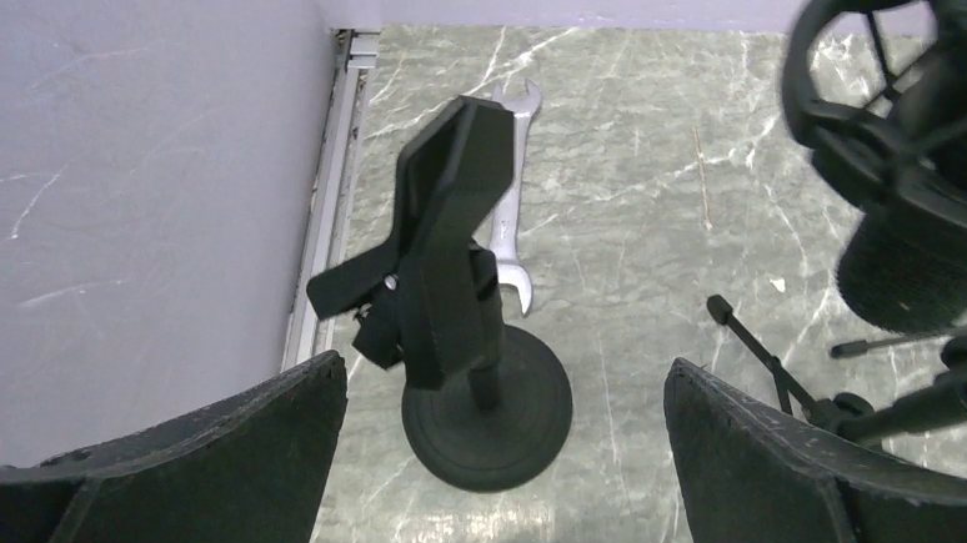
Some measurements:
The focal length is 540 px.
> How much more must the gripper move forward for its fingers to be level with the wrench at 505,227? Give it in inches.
8.7 inches.
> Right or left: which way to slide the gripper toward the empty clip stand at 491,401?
Left.
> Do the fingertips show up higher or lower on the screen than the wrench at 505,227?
Lower.
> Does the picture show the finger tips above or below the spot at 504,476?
Above.
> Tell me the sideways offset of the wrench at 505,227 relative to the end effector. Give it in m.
Left: 0.014 meters.
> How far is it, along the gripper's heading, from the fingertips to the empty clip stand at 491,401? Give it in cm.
8.2 centimeters.
